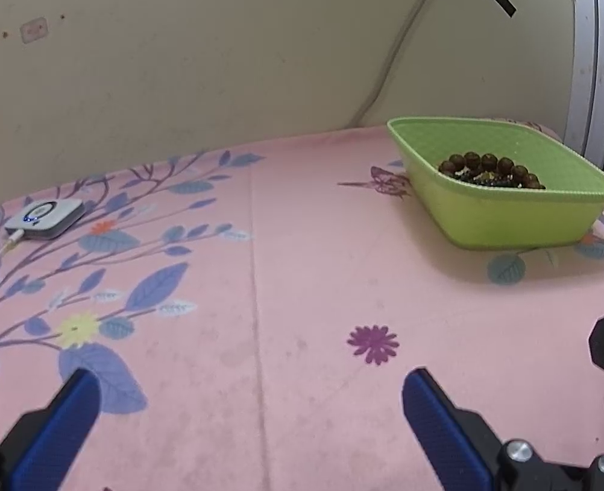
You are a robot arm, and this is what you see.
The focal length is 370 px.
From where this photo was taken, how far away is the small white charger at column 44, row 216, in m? 0.311 m.
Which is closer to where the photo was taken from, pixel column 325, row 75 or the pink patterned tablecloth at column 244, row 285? The pink patterned tablecloth at column 244, row 285.
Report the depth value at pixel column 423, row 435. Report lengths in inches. 3.7 in.
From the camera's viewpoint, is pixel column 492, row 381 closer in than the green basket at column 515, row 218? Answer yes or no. Yes.
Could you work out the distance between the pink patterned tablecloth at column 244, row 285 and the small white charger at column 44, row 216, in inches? 9.6 in.
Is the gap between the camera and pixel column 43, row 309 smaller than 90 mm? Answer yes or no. No.
